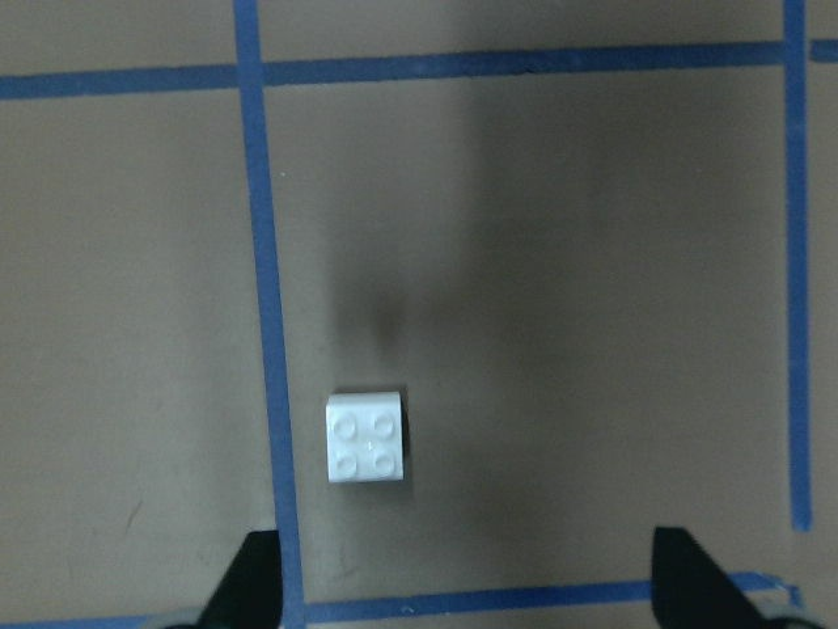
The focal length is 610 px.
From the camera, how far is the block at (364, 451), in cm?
It's about 26.1 centimetres away.
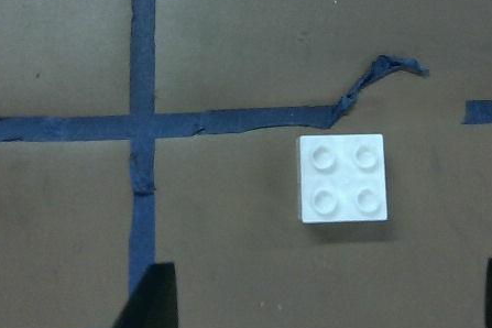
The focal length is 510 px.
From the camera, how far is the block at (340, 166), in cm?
It's about 19.2 centimetres away.
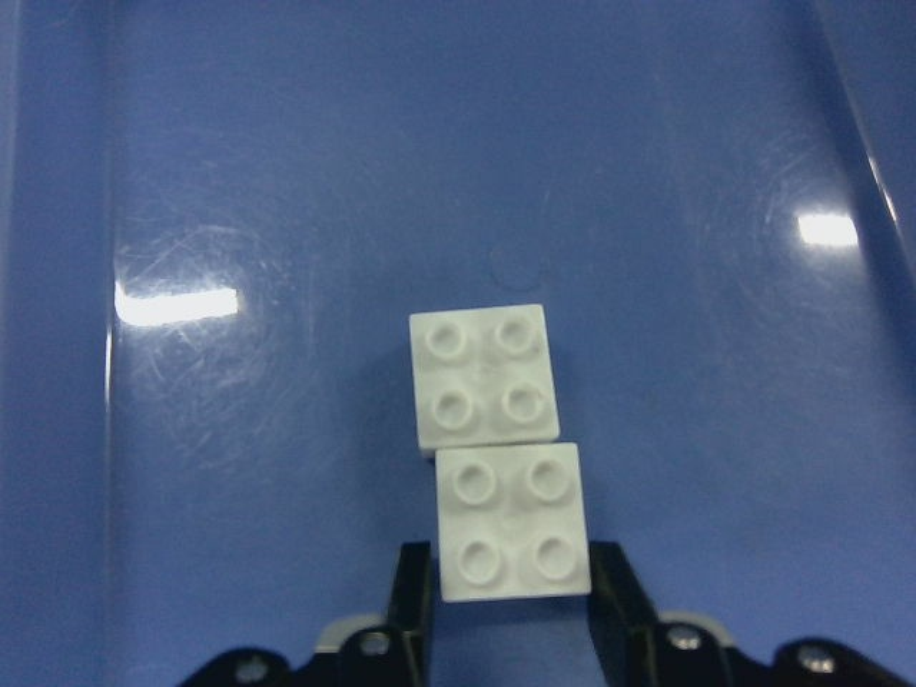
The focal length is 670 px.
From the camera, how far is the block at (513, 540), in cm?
It's about 14.2 centimetres away.
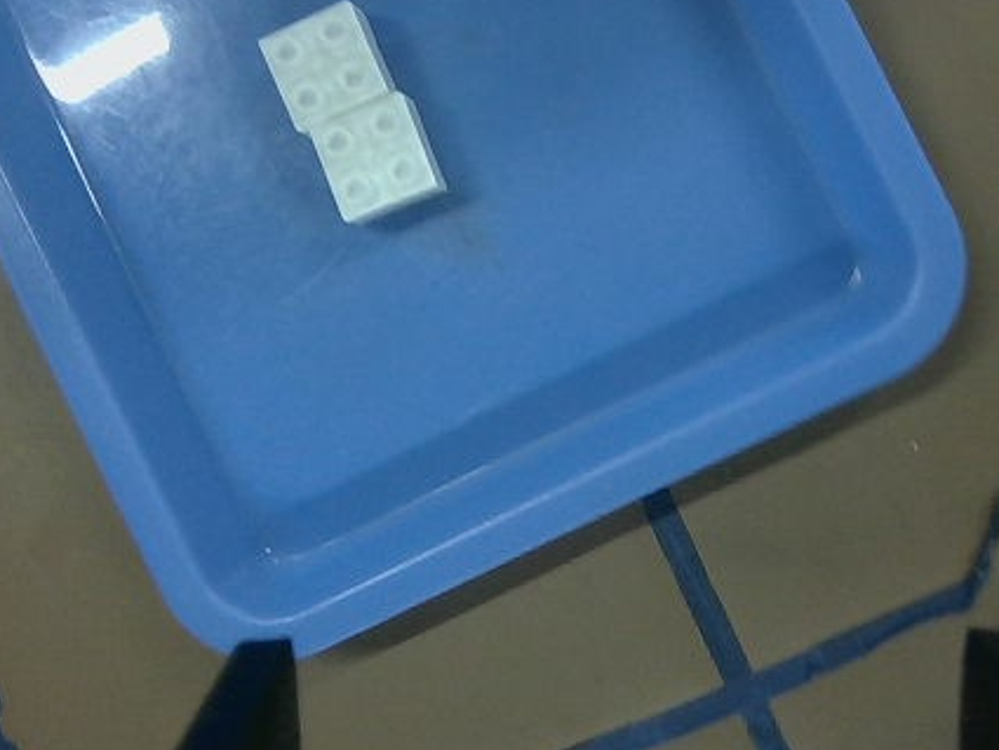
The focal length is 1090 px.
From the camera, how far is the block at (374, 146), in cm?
It's about 34.2 centimetres away.
